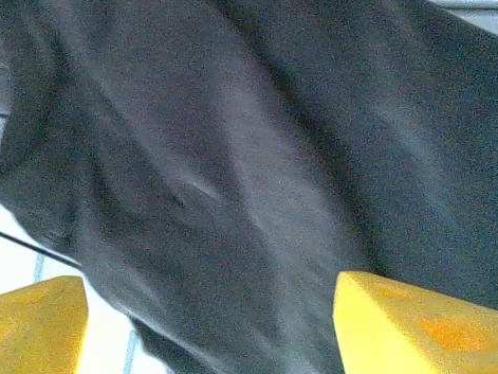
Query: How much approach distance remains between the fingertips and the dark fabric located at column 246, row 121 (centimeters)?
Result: 13.6 centimeters
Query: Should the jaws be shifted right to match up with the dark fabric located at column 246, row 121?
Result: yep
